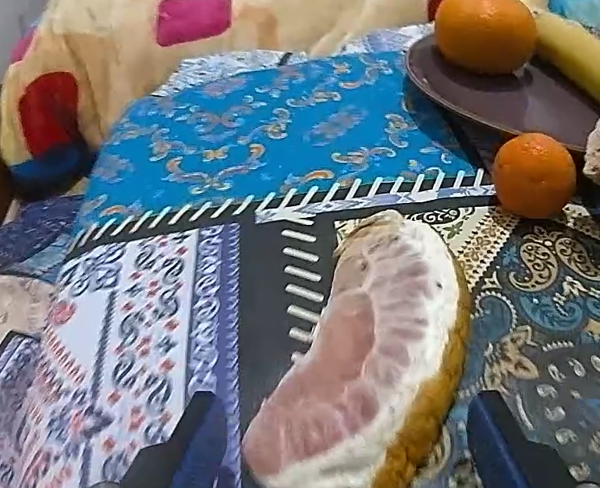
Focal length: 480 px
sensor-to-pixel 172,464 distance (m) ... 0.086
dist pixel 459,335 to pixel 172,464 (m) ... 0.090
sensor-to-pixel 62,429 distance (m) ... 0.145
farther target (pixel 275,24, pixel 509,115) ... pixel 275,24
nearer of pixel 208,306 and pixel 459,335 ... pixel 459,335
